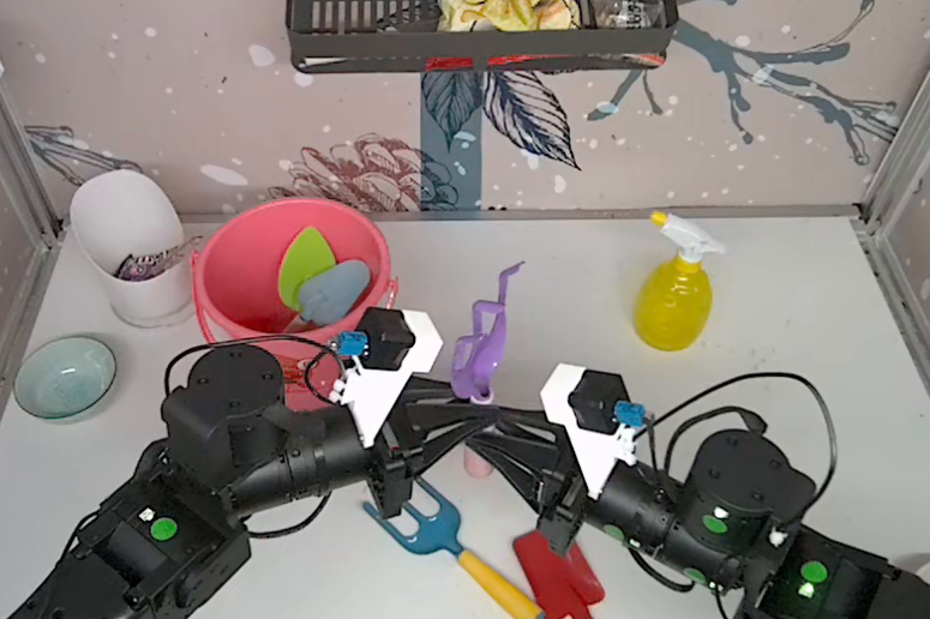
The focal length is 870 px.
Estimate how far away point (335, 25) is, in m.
0.95
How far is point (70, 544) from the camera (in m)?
0.51
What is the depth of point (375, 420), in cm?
57.3
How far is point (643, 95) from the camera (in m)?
1.17
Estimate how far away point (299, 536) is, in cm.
63.8
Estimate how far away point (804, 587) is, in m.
0.55
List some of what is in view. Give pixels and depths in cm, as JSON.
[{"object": "yellow spray bottle", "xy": [676, 295], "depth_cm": 102.1}, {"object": "small green ceramic bowl", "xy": [54, 376], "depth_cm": 102.9}, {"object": "white paper cup", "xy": [127, 224], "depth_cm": 105.0}]
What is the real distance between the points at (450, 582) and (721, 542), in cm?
41.9
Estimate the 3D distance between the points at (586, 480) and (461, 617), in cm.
36.9
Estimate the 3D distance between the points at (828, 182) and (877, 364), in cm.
29.2
